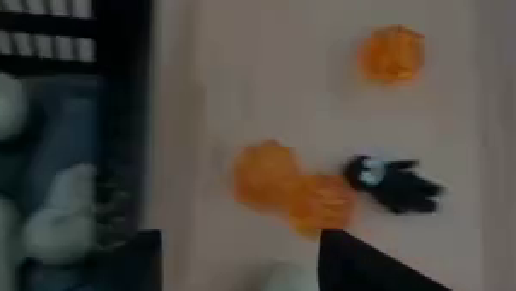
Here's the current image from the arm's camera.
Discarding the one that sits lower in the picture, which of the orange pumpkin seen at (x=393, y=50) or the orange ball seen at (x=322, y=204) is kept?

the orange pumpkin

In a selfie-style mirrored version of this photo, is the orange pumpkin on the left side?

yes

